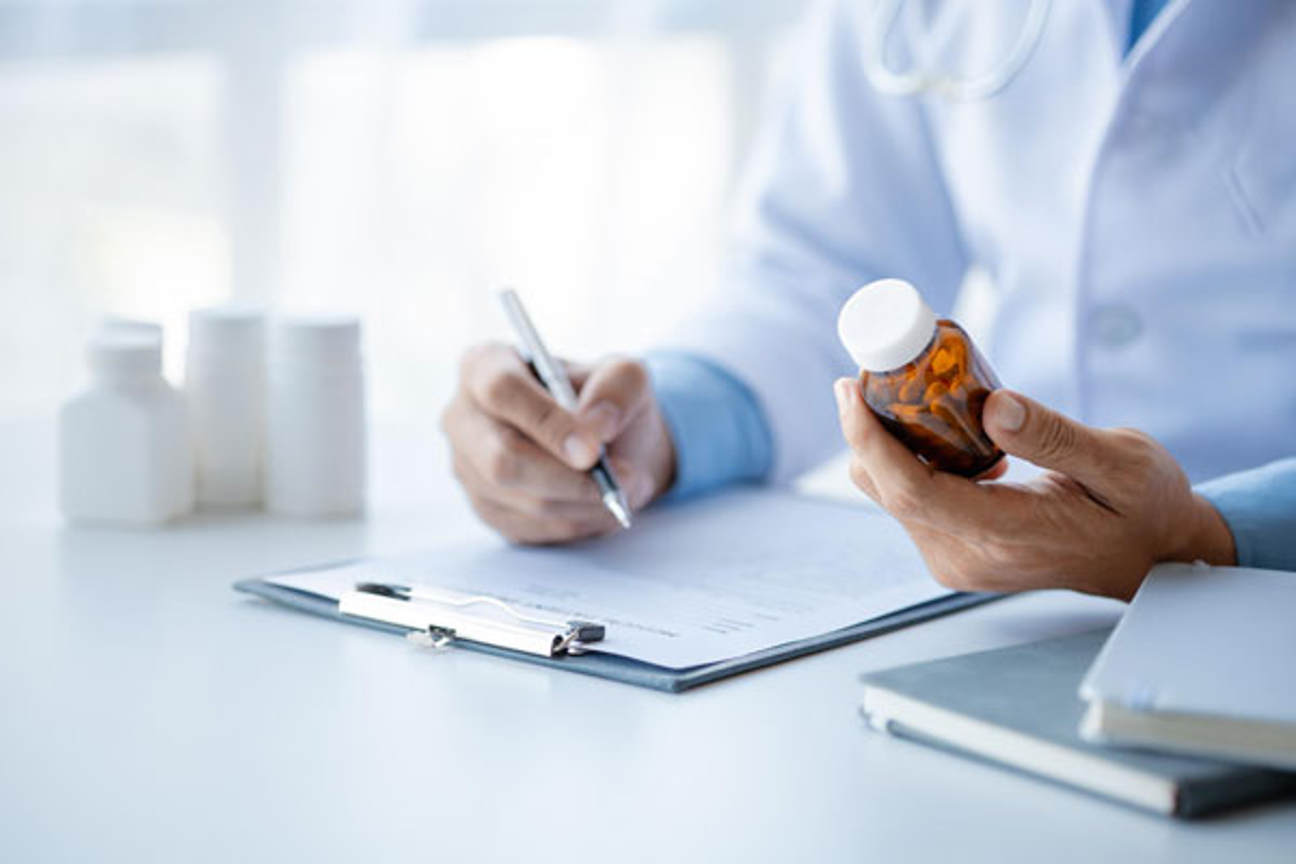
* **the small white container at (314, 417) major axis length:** 10.4 cm
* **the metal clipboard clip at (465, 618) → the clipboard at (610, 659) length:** 6.7 cm
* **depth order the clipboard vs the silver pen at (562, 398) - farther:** the silver pen
